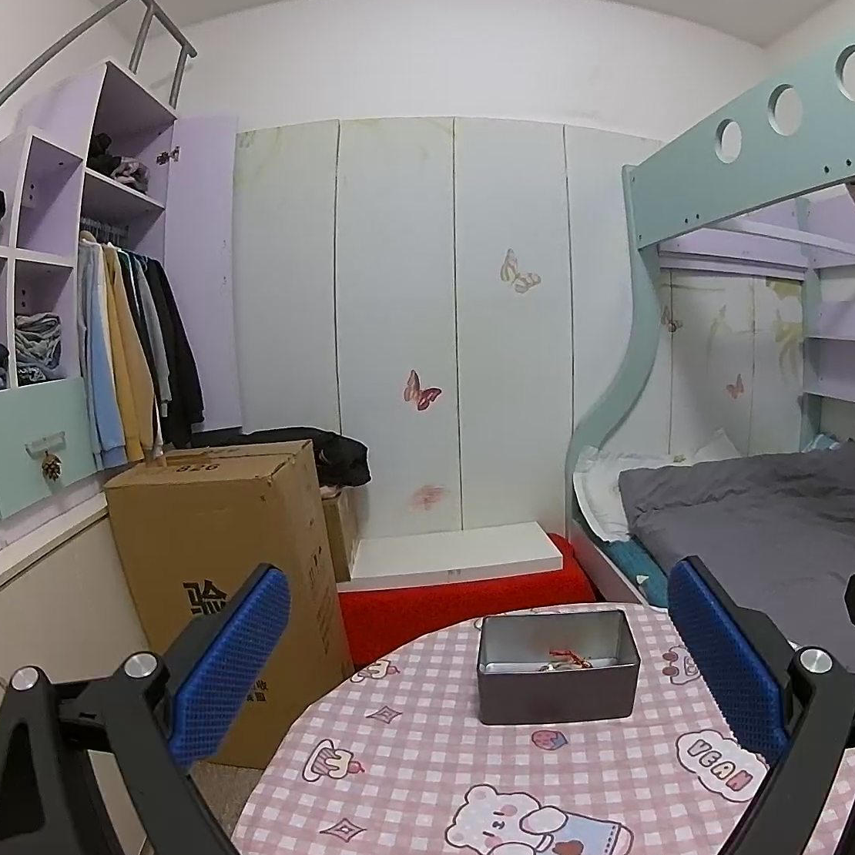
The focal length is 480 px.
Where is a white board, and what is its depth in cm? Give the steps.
Pixel: (512, 237)
Opposite edges: (457, 326), (570, 323)
Size in pixels = sqrt((570 - 457)^2 + (326 - 323)^2) = 113 px
Real size ≈ 37.7 cm
Depth = focal length * real size / size in pixels = 480 * 37.7 / 113 = 160.1 cm
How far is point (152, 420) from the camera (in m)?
1.035
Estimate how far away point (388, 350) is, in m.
1.491
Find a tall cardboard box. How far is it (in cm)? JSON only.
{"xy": [196, 523], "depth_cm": 80.2}
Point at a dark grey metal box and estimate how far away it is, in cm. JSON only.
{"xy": [516, 693], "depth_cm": 36.3}
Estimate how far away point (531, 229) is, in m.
1.482
